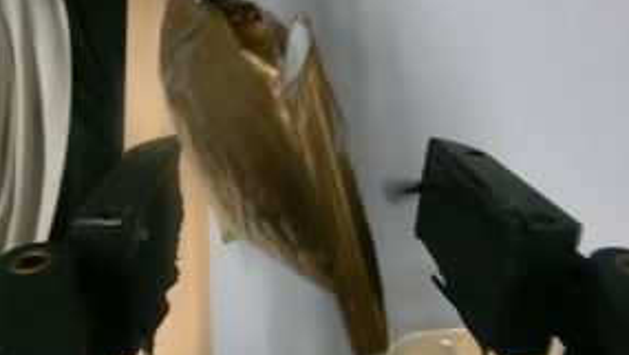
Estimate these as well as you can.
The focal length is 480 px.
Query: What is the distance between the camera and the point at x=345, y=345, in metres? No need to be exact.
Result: ~0.29 metres.
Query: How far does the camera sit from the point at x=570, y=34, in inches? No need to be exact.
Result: ~14 inches.
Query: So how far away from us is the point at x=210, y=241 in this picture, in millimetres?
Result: ~291 millimetres.
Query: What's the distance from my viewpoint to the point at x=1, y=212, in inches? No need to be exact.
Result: ~11 inches.
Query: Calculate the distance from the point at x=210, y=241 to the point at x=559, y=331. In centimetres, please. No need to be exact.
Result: ~23 centimetres.
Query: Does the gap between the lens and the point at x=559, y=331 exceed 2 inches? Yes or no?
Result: Yes.
